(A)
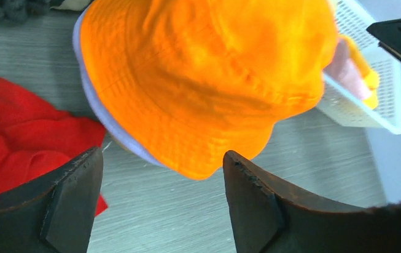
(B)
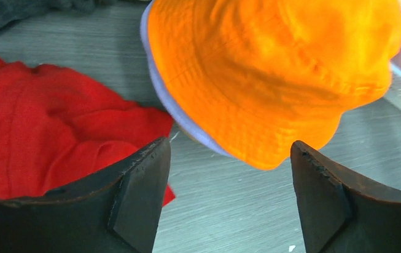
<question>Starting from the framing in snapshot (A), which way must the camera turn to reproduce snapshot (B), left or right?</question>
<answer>left</answer>
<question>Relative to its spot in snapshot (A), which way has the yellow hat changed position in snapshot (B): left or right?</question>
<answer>right</answer>
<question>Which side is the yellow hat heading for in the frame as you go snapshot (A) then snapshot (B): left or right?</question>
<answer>right</answer>
